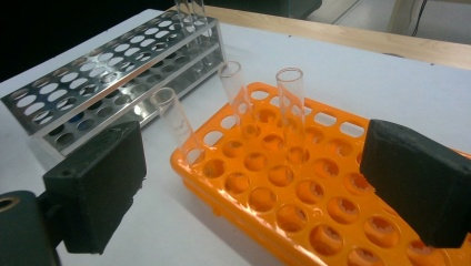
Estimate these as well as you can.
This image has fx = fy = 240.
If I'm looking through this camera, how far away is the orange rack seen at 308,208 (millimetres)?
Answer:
Roughly 151 mm.
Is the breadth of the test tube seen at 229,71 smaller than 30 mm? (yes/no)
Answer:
yes
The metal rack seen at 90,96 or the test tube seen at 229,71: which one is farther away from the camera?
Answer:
The metal rack lies farther out.
